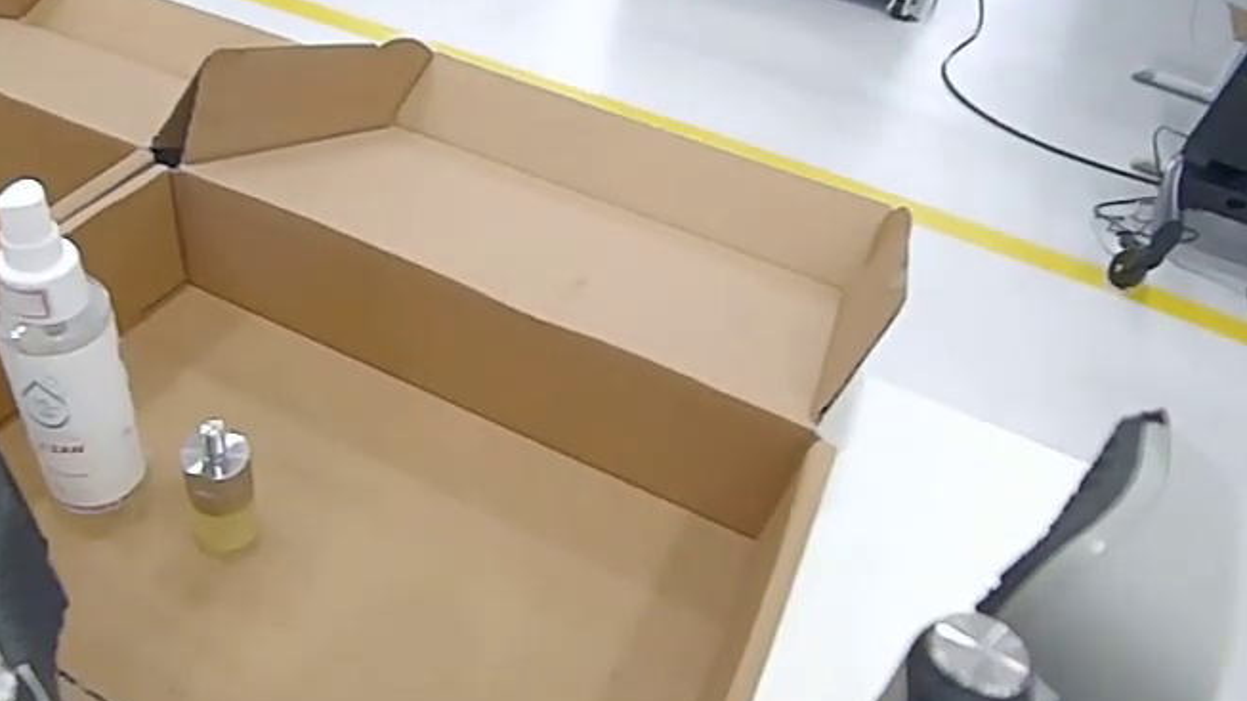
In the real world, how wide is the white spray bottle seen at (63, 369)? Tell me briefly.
About 39 mm across.
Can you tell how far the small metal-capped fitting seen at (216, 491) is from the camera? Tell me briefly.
Roughly 335 mm from the viewpoint.
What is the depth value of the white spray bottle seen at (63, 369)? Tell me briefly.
Depth: 313 mm.
